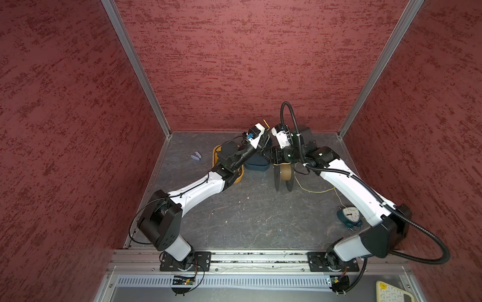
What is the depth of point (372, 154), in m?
0.974
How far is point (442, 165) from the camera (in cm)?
62.1
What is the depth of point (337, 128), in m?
1.255
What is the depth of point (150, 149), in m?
1.075
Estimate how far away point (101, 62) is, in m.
0.704
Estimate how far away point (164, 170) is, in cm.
106.0
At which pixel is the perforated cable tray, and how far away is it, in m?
(165, 282), 0.722 m
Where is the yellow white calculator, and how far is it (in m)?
(385, 292), 0.677 m
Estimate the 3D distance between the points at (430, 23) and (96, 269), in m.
1.544
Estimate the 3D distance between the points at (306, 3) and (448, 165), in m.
0.770
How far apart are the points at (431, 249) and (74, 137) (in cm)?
130.1
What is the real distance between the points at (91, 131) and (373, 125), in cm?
127.8
